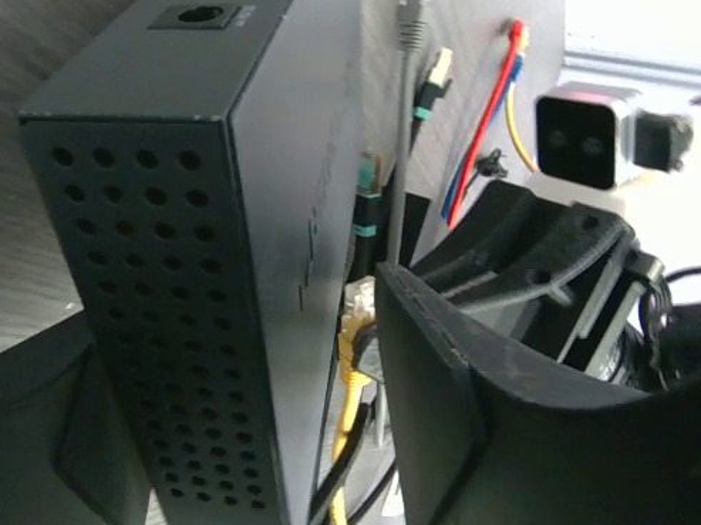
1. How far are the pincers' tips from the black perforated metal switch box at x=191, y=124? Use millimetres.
87
